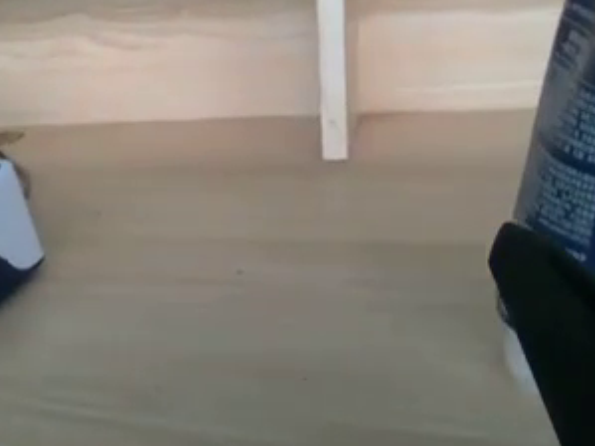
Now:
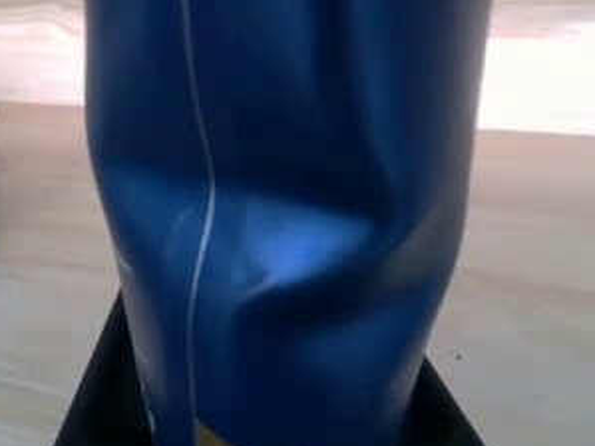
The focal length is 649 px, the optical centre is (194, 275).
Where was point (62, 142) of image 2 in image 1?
[106, 157]
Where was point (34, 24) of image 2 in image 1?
[61, 39]
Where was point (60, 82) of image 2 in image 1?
[92, 100]
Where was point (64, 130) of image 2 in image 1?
[105, 146]
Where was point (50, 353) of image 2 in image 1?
[153, 378]
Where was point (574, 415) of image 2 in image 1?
out of view
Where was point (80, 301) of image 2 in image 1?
[174, 316]
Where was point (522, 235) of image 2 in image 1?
out of view
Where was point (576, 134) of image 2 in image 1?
out of view
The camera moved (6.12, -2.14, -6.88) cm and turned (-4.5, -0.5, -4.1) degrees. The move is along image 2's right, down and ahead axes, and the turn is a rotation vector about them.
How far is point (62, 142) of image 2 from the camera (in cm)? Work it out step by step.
In image 1: (106, 157)
Lens distortion: small
With the camera's turn undone = (106, 157) rotated by (4.5, 0.5, 4.1) degrees = (121, 98)
Parallax in x = 121 - 62 = 59 px
Pixels from centre = 121 - 194 = -73 px
Depth = (focal length × move right - pixels from centre × move ahead) / parallax = (649 × 6.12 - (-73) × (-6.88)) / 59 = (3971.88 - 502.24) / 59 = 3469.64 / 59 = 58.8 cm
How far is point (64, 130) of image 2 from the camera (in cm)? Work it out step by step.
In image 1: (105, 146)
Lens distortion: small
With the camera's turn undone = (105, 146) rotated by (4.5, 0.5, 4.1) degrees = (121, 86)
Parallax in x = 121 - 64 = 57 px
Pixels from centre = 121 - 194 = -73 px
Depth = (focal length × move right - pixels from centre × move ahead) / parallax = (649 × 6.12 - (-73) × (-6.88)) / 57 = (3971.88 - 502.24) / 57 = 3469.64 / 57 = 60.9 cm
